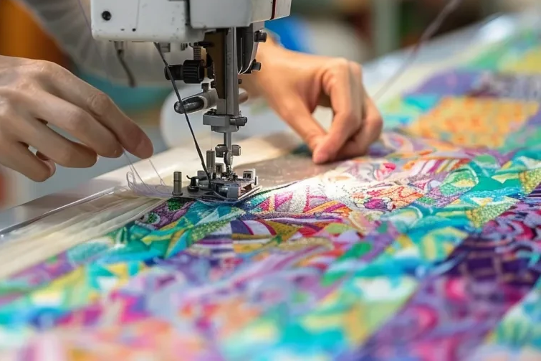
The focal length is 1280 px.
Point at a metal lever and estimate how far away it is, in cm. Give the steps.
Position in the image: (203, 102)
Opposite edges: (174, 108), (247, 93)
Apparent span = √((247 - 174)² + (108 - 93)²) = 75 px
True span ≈ 4.4 cm
Depth = focal length · true span / apparent span = 1280 · 4.4 / 75 = 75.1 cm
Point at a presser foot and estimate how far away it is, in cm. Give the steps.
Position in the image: (217, 187)
Opposite edges: (173, 188), (260, 186)
Apparent span = √((260 - 173)² + (188 - 186)²) = 87 px
True span ≈ 5.2 cm
Depth = focal length · true span / apparent span = 1280 · 5.2 / 87 = 76.5 cm
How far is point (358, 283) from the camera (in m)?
0.625
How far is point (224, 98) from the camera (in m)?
0.741
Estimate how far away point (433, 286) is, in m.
0.618
